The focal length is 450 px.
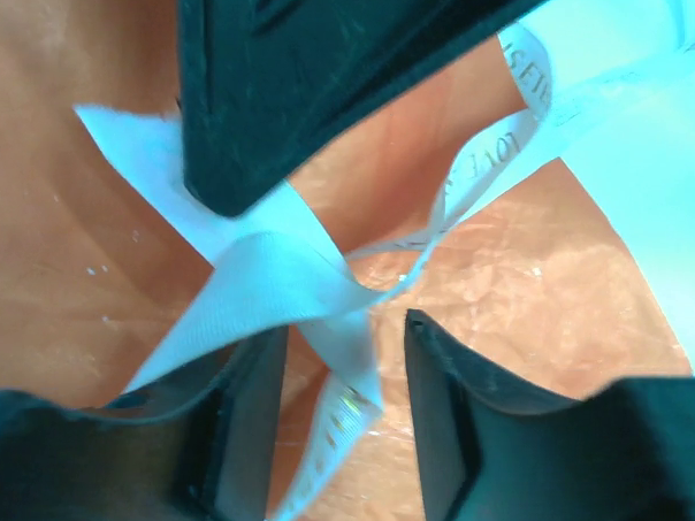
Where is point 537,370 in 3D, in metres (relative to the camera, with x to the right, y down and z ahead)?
(0.080, 0.046, 0.187)

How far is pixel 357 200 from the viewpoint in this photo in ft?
0.514

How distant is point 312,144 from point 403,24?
27 mm

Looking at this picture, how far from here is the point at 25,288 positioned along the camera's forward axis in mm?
112

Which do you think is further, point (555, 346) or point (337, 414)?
point (555, 346)

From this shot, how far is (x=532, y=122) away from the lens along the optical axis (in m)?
0.184

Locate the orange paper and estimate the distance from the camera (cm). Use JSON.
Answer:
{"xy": [537, 319], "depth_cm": 18.6}

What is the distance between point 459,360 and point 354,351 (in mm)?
59

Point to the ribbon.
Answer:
[273, 278]

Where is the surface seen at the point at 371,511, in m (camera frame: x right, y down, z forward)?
(0.009, 0.090, 0.161)

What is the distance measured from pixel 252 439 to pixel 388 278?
3.06 inches

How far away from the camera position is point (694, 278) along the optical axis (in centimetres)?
27.9

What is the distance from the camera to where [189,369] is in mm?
92

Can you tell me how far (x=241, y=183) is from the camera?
0.088 metres

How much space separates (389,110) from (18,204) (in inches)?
4.36

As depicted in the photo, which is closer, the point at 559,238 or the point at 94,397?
the point at 94,397

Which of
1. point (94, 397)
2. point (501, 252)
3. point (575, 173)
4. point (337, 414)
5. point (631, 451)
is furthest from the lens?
point (575, 173)

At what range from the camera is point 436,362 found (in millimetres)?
96

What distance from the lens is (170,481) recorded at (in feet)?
0.186
